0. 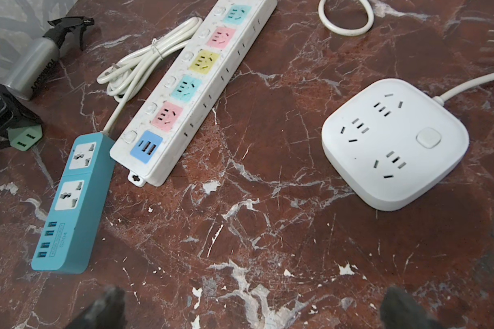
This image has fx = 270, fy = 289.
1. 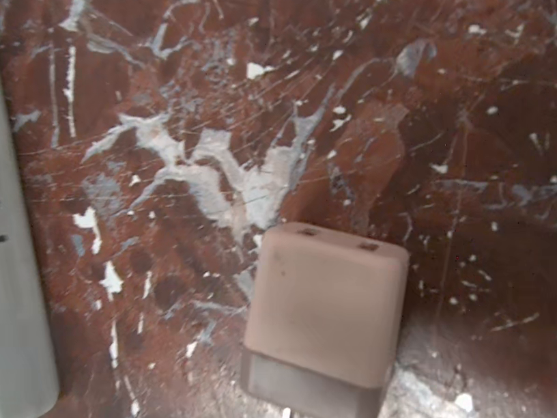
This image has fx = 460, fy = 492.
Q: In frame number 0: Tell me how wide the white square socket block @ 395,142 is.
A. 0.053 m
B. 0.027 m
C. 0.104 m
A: C.
